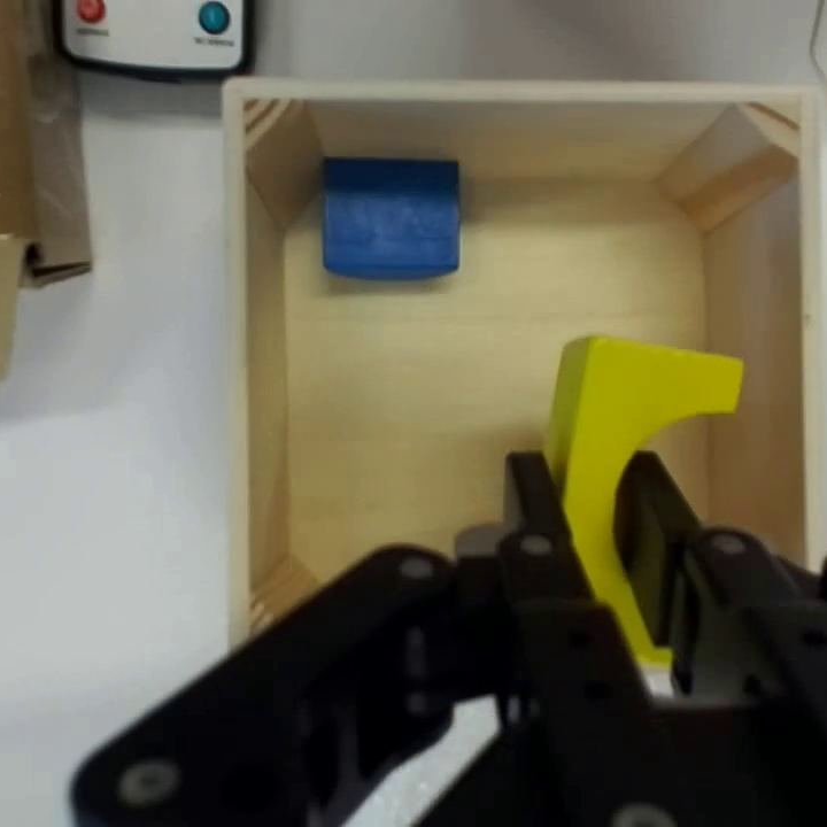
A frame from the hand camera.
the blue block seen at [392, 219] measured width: 0.036m
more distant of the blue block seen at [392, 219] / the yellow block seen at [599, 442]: the blue block
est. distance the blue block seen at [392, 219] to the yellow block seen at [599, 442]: 0.093m
